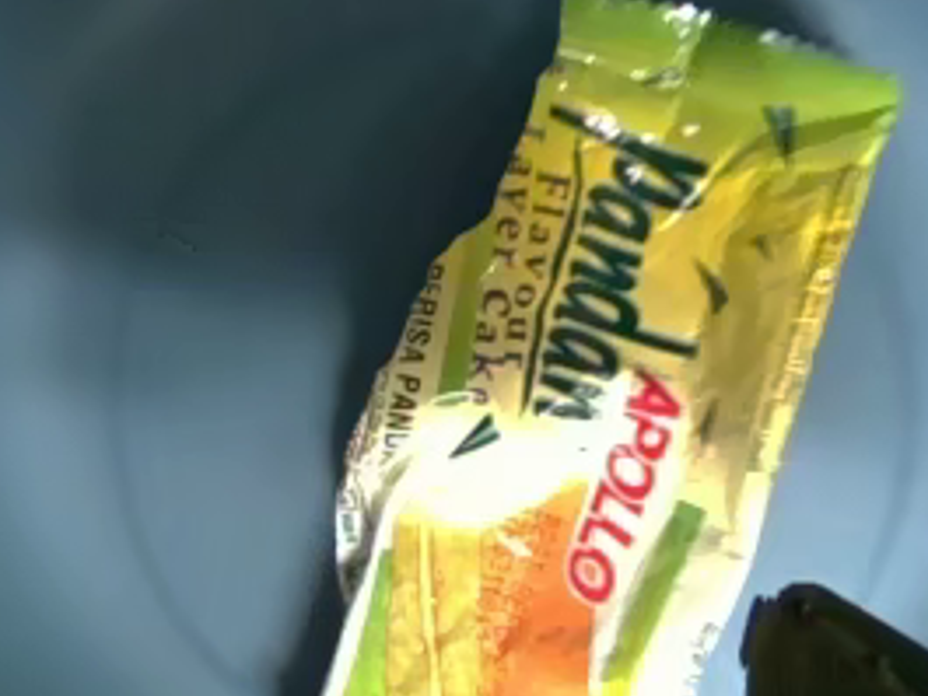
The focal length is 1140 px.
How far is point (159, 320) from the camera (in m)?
0.17
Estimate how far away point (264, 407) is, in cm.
17.3
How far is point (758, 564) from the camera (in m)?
0.16
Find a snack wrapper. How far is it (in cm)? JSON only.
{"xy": [583, 393], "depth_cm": 14.7}
